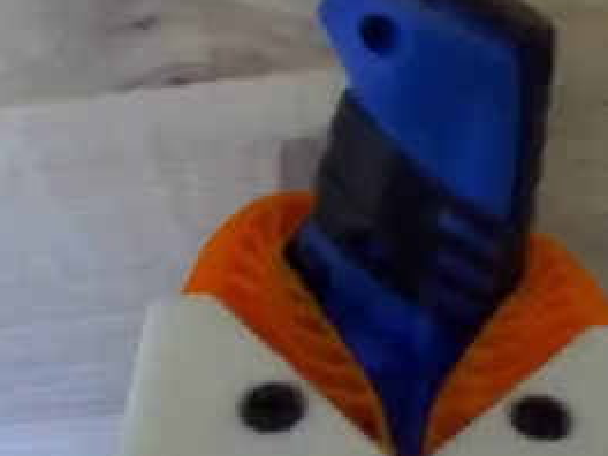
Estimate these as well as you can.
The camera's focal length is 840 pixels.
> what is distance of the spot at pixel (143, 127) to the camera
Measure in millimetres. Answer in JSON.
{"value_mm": 218}
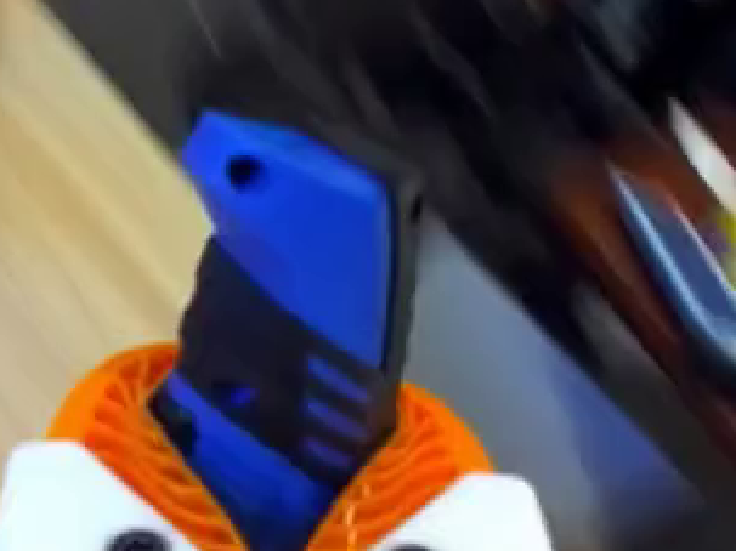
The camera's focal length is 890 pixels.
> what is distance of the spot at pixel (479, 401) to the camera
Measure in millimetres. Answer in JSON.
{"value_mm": 1507}
